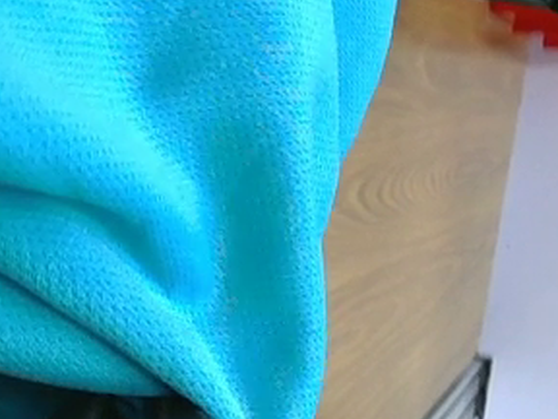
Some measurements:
In this image, the depth of point 0,239 is roughly 3.8 in.
The camera depth at point 553,146 is 31.8 in.
Point 535,369 appears at a camera distance of 32.7 in.
In terms of distance to the camera, between point 539,258 and point 157,61 the larger belongs to point 539,258.
Along the camera's viewing axis, point 192,127 is 4.8 in out.
The camera is separated from point 243,150 by 4.9 in.
